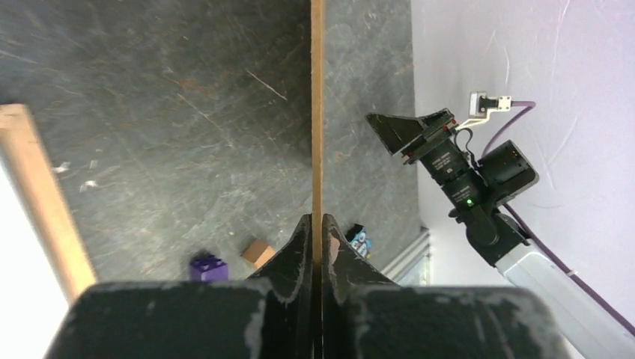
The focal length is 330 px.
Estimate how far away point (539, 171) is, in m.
0.599
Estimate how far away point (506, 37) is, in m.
0.567
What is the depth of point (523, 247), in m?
0.421
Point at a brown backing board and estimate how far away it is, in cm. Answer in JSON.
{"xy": [20, 142], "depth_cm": 23.2}
